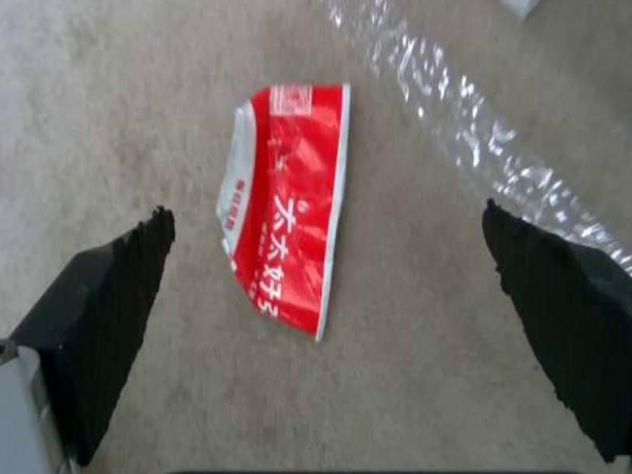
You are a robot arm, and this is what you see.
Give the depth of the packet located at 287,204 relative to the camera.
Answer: 317 millimetres
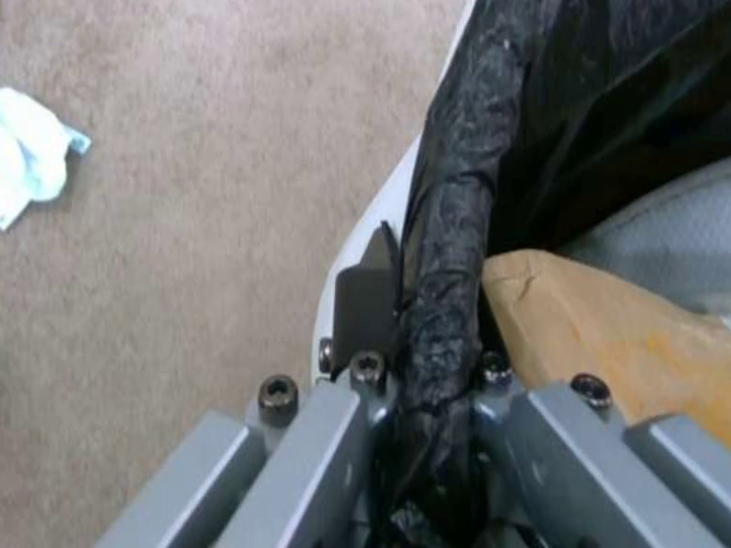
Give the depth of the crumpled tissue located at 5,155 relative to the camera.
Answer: 417 millimetres
